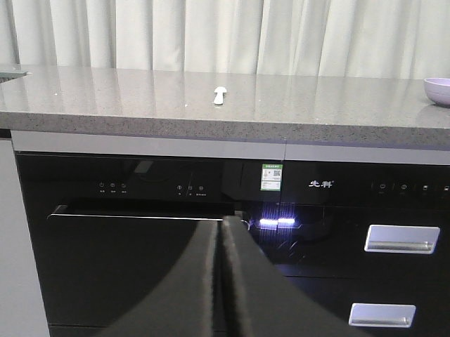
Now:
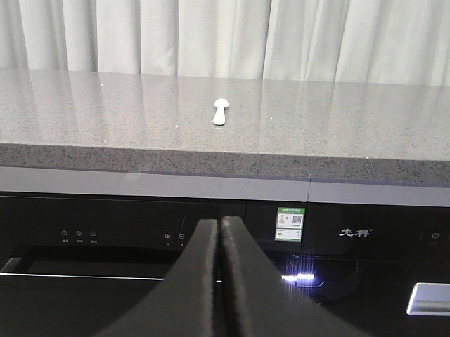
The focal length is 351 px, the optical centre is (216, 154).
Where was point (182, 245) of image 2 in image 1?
[190, 195]
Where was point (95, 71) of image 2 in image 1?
[114, 67]
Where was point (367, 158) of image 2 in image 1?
[326, 124]
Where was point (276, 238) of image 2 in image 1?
[261, 188]
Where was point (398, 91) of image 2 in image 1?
[369, 83]
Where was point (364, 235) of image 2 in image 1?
[328, 186]
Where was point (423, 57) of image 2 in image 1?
[393, 55]
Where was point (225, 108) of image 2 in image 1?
[223, 93]
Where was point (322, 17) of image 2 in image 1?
[306, 22]
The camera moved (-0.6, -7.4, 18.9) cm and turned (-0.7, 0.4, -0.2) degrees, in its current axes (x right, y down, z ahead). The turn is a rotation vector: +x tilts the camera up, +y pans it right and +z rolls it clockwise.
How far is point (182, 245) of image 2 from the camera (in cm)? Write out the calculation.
Match in image 1: (190, 195)
Lens distortion: small
With the camera's turn undone = (190, 195) rotated by (0.7, -0.4, 0.2) degrees = (187, 191)
Shift in y = 191 - 245 = -54 px
Pixels from centre = 191 - 154 = 37 px
Depth = (focal length * move down - pixels from centre * move ahead) / shift = (351 * (-7.4) - 37 * 18.9) / (-54) = (-2597.4 - 699.3) / (-54) = -3296.7 / (-54) = 61.0 cm
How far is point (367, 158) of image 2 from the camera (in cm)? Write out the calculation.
Match in image 1: (326, 124)
Lens distortion: small
With the camera's turn undone = (326, 124) rotated by (0.7, -0.4, 0.2) degrees = (324, 120)
Shift in x = 324 - 367 = -43 px
Pixels from centre = 324 - 216 = 108 px
Depth = (focal length * move right - pixels from centre * move ahead) / shift = (351 * (-0.6) - 108 * 18.9) / (-43) = (-210.6 - 2041.2) / (-43) = -2251.8 / (-43) = 52.4 cm
